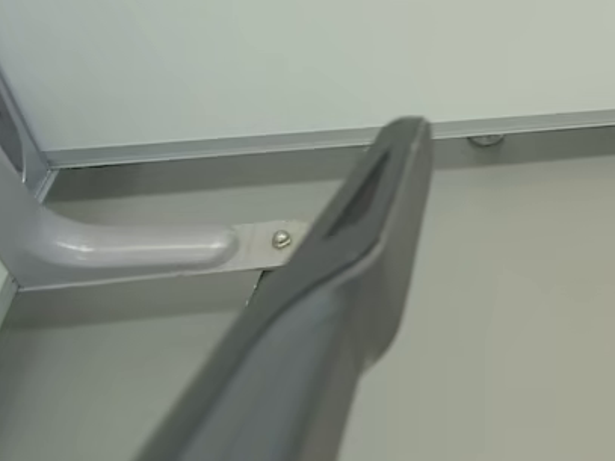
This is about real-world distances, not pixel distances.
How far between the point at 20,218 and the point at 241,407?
0.552m

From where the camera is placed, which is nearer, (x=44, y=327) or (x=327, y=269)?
(x=327, y=269)

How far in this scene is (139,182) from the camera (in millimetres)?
790

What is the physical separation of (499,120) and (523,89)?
4.1 centimetres

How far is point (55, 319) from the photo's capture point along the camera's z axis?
0.701 meters

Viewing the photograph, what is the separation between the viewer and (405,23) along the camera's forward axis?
0.597 metres

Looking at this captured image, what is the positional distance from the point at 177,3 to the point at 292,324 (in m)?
0.562

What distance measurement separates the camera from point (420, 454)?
1.837ft

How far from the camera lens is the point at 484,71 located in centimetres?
62.9

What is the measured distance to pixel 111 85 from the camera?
2.177 ft

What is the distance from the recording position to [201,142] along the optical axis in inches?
27.81

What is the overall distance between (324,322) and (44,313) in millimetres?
661

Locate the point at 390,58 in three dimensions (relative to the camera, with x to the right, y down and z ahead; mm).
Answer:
(66, -143, 624)

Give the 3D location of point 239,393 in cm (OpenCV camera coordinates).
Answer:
(-0.5, 1.4, 7.4)

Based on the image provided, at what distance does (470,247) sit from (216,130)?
0.801 ft

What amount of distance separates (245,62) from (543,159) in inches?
12.12

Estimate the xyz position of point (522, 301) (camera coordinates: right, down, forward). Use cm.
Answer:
(17.7, 6.4, 62.4)

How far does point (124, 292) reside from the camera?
2.298ft

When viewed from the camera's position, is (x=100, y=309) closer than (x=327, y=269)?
No

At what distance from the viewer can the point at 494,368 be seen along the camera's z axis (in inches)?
23.23
